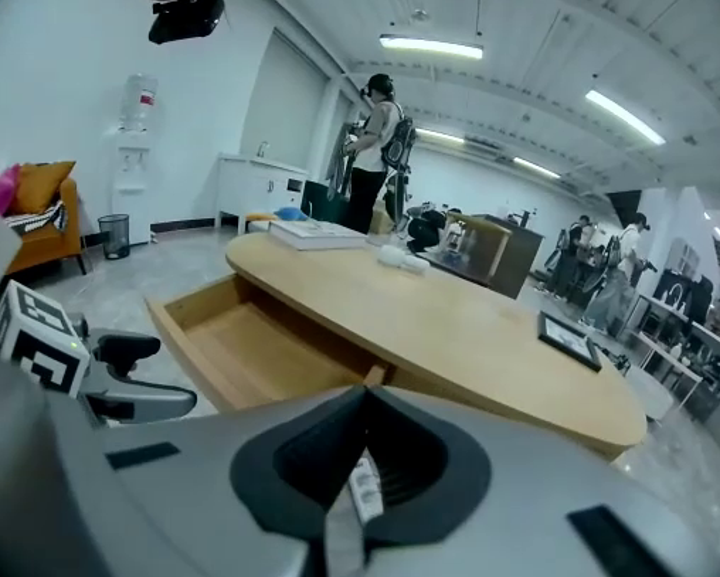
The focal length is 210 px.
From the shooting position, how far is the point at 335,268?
0.458m

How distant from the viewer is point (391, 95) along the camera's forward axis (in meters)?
1.346

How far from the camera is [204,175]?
1817 millimetres

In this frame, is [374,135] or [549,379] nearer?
[549,379]

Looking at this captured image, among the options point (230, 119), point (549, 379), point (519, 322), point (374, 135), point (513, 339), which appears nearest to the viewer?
point (549, 379)

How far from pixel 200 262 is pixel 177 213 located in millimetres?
989

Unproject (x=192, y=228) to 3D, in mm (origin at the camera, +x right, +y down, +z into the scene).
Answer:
(-1788, -618, 1926)

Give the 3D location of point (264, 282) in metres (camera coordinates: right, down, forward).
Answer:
(-0.152, -0.009, 0.329)

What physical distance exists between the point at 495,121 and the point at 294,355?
16.958 ft

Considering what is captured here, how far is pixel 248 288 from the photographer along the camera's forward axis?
439 mm

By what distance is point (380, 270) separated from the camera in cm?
52.8

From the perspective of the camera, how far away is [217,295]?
1.234 feet

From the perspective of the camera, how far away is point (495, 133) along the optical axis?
11.432 feet

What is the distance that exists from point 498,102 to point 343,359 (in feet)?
14.733

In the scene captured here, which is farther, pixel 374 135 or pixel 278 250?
pixel 374 135

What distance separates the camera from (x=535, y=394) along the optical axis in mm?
212

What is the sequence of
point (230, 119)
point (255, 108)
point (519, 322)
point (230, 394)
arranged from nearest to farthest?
point (230, 394) < point (519, 322) < point (230, 119) < point (255, 108)

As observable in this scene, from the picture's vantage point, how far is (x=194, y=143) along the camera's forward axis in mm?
1560

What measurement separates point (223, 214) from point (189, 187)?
528 millimetres

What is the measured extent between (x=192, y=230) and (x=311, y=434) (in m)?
2.582

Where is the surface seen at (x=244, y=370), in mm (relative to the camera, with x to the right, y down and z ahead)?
(-175, 125, 296)

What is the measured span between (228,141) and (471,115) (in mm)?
4350

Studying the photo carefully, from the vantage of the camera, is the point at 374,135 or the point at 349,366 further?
the point at 374,135
